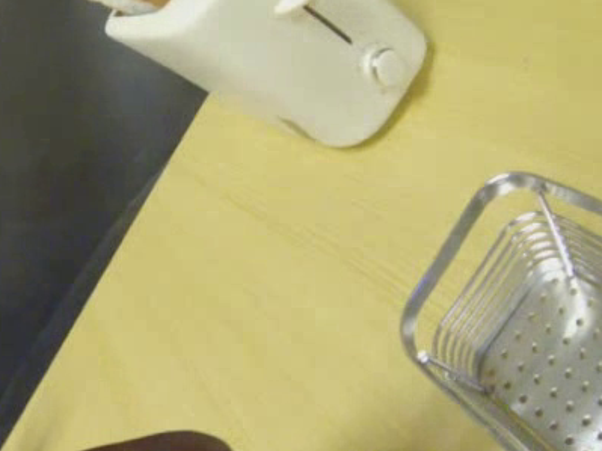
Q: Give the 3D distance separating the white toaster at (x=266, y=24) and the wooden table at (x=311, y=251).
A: Around 178 millimetres
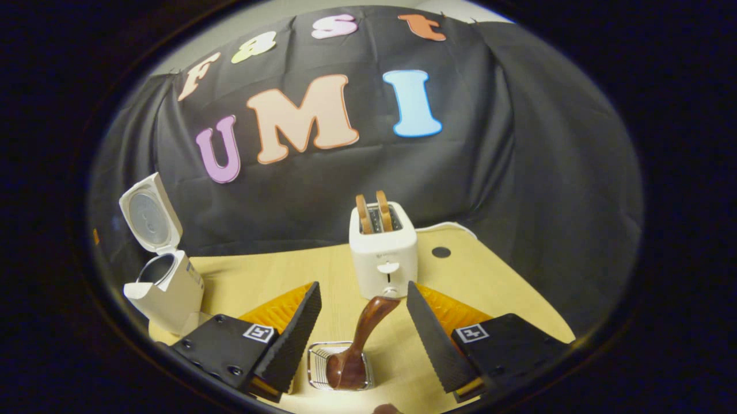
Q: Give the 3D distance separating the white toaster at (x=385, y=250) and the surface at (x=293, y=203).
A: Around 514 millimetres
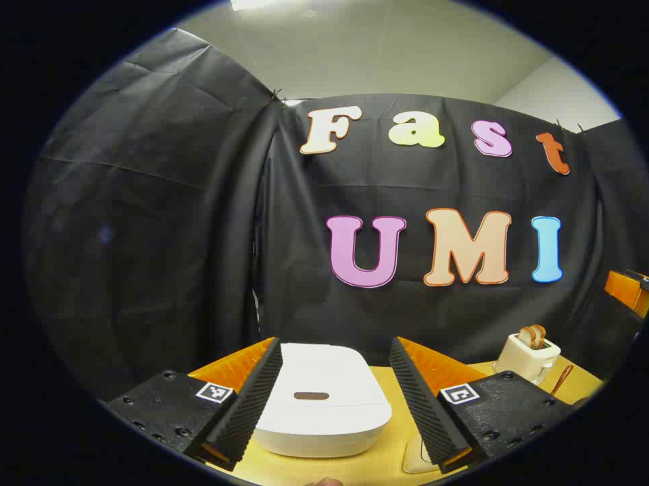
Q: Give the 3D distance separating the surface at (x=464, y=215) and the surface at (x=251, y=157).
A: Around 915 millimetres
